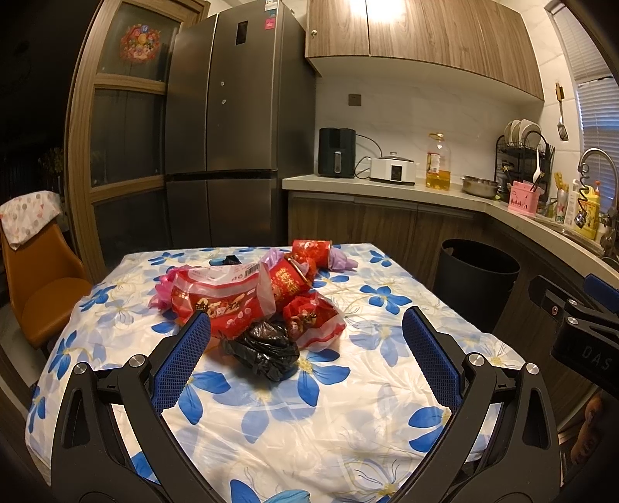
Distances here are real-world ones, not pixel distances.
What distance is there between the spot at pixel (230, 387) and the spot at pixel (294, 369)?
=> about 81 mm
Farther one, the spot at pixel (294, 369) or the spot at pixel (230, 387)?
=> the spot at pixel (294, 369)
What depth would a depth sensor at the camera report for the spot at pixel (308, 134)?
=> about 1352 mm
